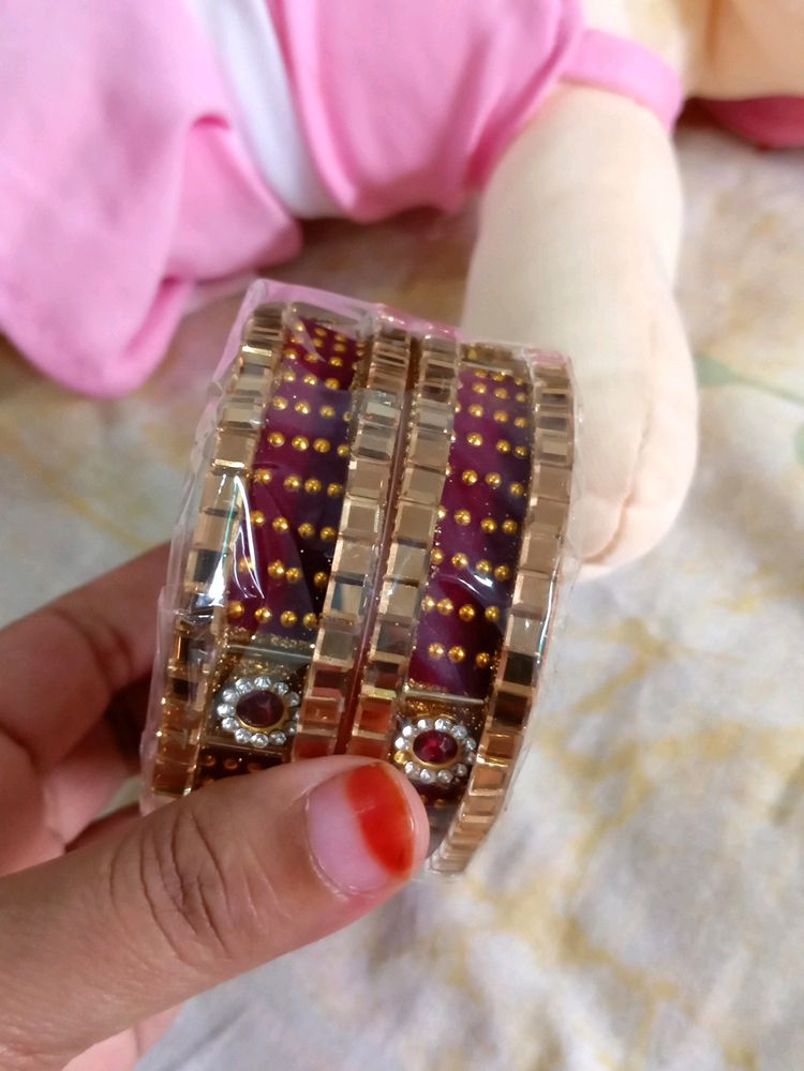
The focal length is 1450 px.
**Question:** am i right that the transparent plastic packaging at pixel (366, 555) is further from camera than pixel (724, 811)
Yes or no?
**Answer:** no

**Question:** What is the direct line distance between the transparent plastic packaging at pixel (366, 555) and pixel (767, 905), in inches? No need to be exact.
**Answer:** 4 in

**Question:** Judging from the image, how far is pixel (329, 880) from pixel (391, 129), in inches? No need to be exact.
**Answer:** 5 in

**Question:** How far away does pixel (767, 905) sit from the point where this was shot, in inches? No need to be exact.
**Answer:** 8 in

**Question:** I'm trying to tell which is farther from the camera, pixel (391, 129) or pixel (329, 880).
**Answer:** pixel (391, 129)

